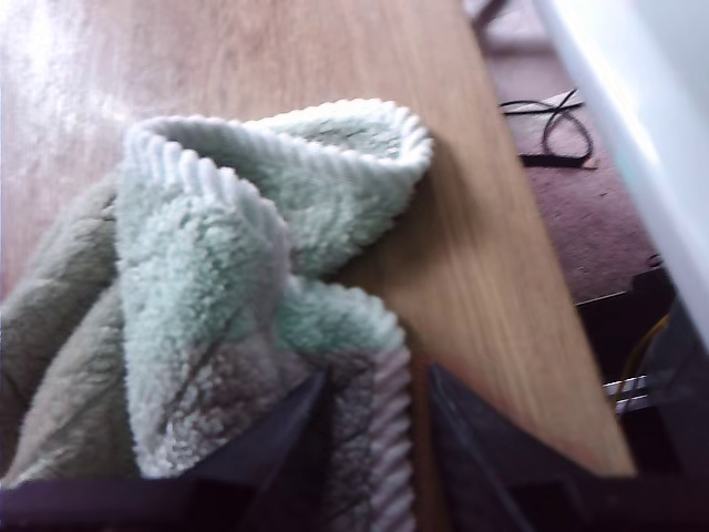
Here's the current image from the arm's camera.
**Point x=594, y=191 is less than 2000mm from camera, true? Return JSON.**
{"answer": true}

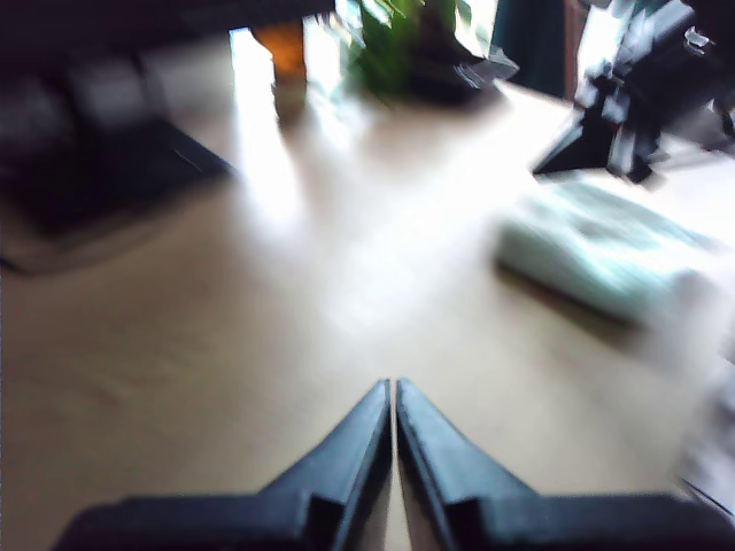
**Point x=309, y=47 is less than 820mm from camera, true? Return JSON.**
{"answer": true}

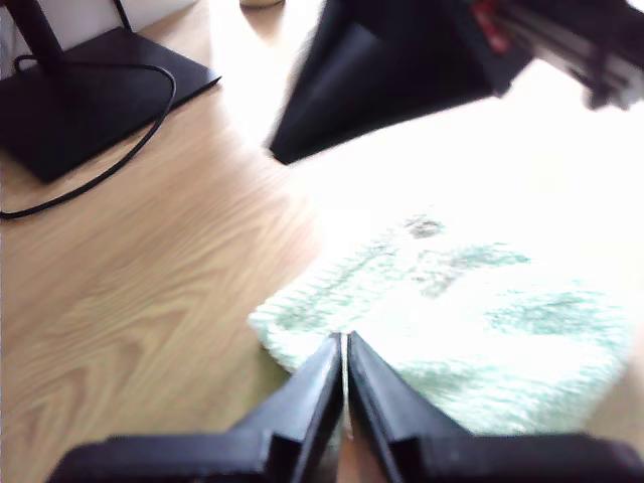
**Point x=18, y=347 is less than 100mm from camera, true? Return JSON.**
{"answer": false}

